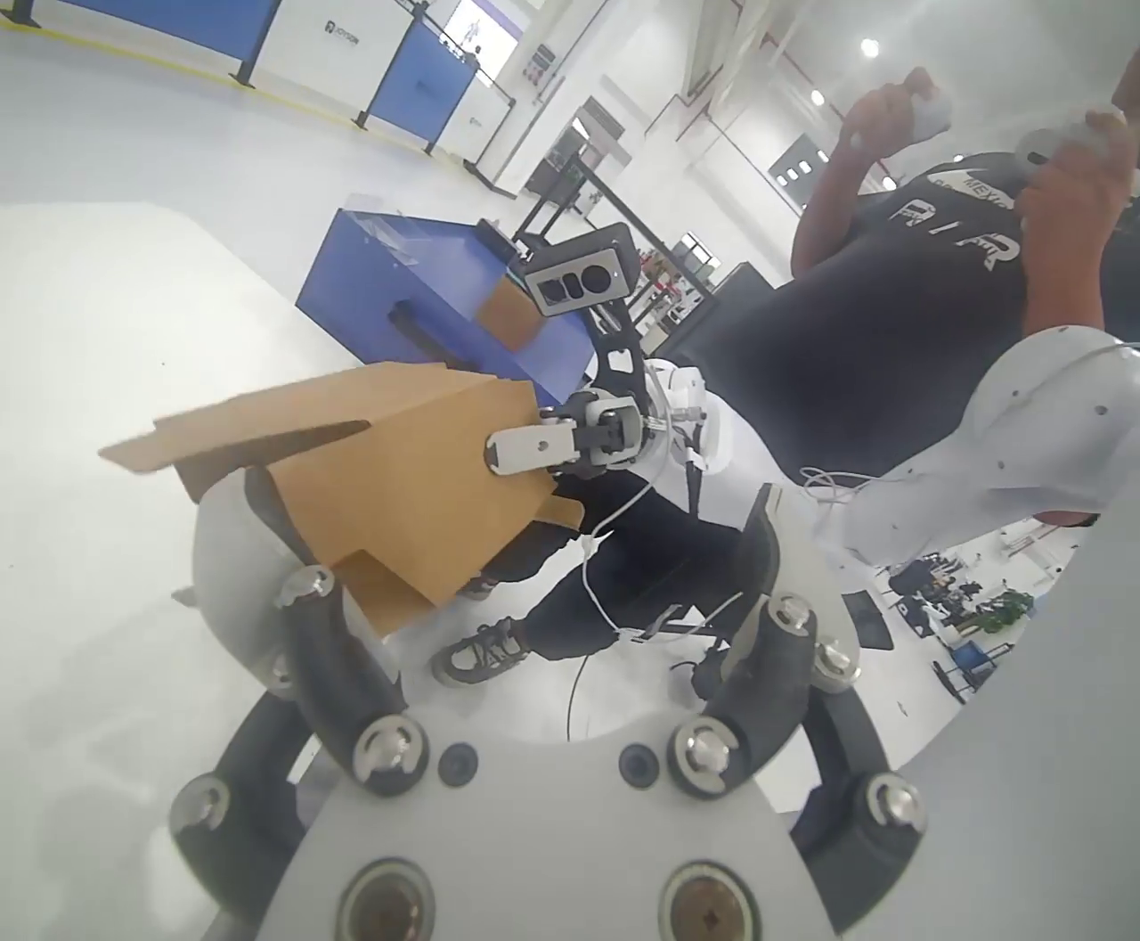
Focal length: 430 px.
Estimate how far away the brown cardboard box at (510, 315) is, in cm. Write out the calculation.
True size ≈ 8.9 cm
Edge pixels: (489, 296), (534, 336)
Apparent size = √((534 - 489)² + (336 - 296)²) = 60 px
Depth = focal length · true size / apparent size = 430 · 8.9 / 60 = 63.8 cm
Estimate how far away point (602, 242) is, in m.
0.238
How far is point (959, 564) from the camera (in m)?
5.801
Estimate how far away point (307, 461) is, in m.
0.134
